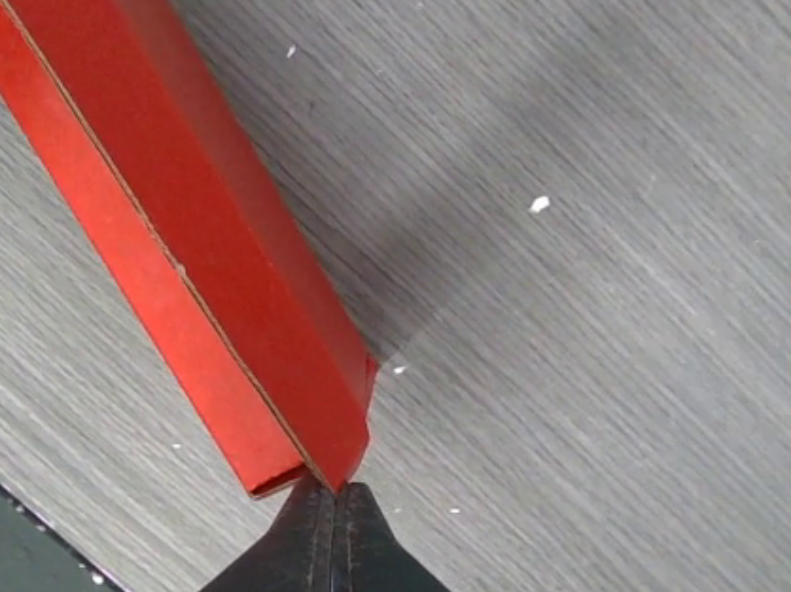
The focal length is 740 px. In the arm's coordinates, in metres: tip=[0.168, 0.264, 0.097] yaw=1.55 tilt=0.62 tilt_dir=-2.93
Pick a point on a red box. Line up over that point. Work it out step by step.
Red box: pixel (99, 70)
Where the gripper would land: (380, 394)
Offset right in the image ≈ -0.041 m
Offset up in the image ≈ 0.079 m
Image right, in the arm's axes = (cos(yaw), sin(yaw)) = (cos(1.55), sin(1.55)) = (0.021, 1.000)
Image up, in the arm's axes = (-sin(yaw), cos(yaw)) = (-1.000, 0.021)
Move = offset right × image right + offset up × image up = -0.041 × (0.021, 1.000) + 0.079 × (-1.000, 0.021) = (-0.080, -0.039) m
New position = tip + move = (0.168, 0.264) + (-0.080, -0.039) = (0.088, 0.225) m
Distance to move = √((-0.080)² + (-0.039)²) = 0.089 m
Lined up to begin with (within 0.02 m)? 0.089 ≥ 0.02, so no
